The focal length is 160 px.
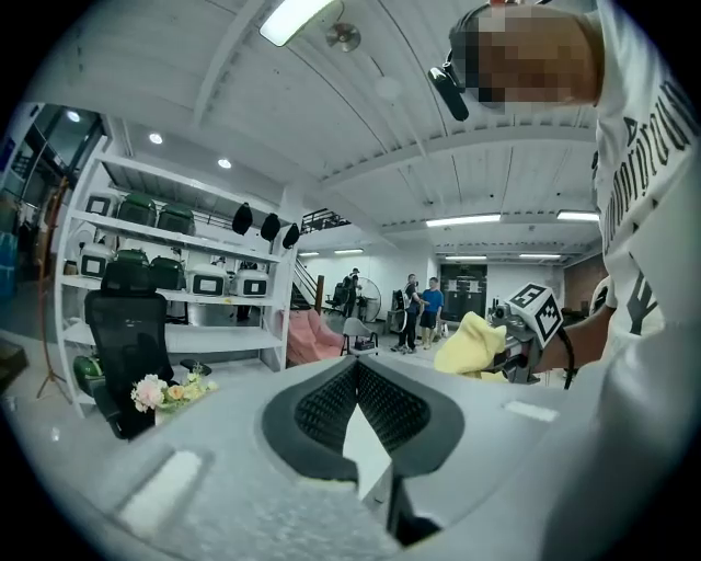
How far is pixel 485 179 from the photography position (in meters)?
1.75

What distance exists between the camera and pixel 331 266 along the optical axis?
6.04 m

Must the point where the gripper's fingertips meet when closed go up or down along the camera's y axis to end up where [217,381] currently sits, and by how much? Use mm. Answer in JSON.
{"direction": "down", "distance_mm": 987}

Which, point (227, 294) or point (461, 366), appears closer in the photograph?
point (461, 366)

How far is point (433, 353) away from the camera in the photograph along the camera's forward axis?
3.21m

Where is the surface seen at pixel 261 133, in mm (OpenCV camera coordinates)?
(-1093, -1749, 1495)

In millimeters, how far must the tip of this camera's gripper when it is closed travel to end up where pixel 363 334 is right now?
2408

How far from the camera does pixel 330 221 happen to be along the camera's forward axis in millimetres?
5601

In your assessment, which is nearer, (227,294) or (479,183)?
(227,294)

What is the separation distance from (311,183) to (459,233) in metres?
3.73

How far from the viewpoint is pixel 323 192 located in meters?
2.52

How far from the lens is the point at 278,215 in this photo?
1.48 m

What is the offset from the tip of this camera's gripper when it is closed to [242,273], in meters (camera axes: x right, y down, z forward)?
(-1.035, -0.082, 1.300)

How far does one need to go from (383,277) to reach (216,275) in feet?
14.52

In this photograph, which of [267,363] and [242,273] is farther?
[267,363]

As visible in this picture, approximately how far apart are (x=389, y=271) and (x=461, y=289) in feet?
9.75

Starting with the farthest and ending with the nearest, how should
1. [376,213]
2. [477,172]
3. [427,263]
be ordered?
[427,263] → [376,213] → [477,172]

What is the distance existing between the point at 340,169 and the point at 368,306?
374.0 cm

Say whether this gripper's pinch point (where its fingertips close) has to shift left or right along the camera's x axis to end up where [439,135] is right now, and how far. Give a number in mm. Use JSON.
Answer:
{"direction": "right", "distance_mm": 947}

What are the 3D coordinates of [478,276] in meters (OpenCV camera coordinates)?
(4.545, 0.011, 5.096)

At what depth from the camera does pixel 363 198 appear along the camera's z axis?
2.98 m

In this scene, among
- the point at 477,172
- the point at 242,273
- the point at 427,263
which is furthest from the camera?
the point at 427,263

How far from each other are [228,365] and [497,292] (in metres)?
7.12

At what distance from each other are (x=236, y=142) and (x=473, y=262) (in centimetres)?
705.9

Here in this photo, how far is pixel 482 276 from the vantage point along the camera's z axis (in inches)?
196.96

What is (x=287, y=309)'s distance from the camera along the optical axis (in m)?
1.62

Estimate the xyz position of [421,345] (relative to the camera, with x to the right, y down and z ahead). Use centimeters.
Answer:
(172.7, 171.2, 373.7)
